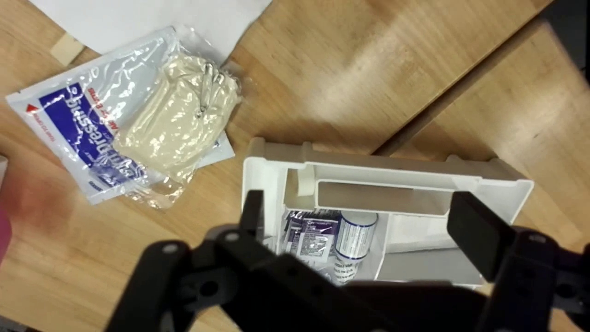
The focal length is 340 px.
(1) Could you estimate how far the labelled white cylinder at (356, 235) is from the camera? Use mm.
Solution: 292
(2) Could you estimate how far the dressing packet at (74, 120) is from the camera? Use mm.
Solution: 255
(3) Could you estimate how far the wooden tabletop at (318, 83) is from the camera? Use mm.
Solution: 258
